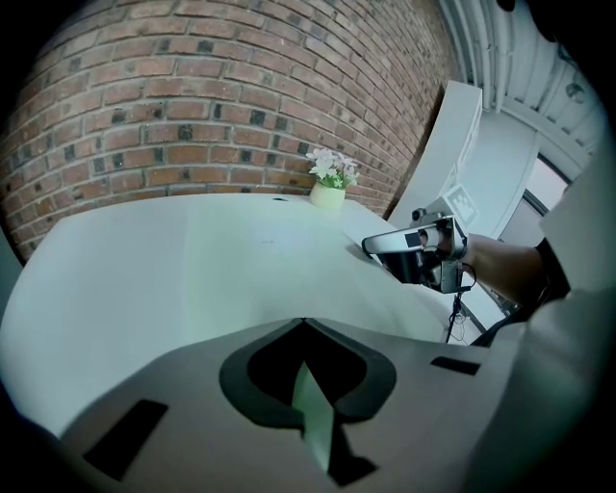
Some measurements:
Measure the straight-line distance from the point at (392, 235) to the point at (343, 139). Answer in cm.
approx. 54.5cm
How far does the camera sit from the point at (259, 173) (cm)?
approx. 43.9cm
Depth order question: does the point at (218, 168) come after the point at (343, 139) going away from the camera? Write 1 for yes and 0 for no.
0
